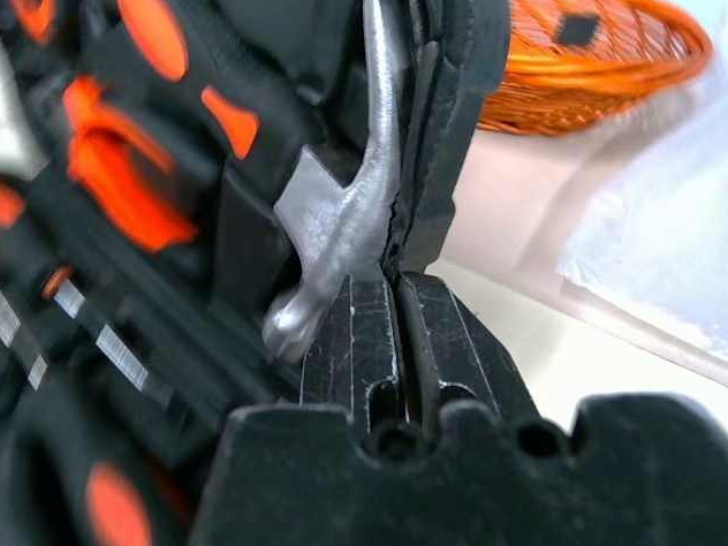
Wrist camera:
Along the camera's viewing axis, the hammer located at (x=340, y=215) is 111 millimeters out.
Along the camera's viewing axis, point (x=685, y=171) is 319 millimeters out.
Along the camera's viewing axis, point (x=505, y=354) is 74 millimeters out.
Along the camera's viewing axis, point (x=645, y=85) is 290 millimeters out.
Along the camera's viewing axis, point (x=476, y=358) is 71 millimeters out.
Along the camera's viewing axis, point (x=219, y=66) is 121 millimeters out.
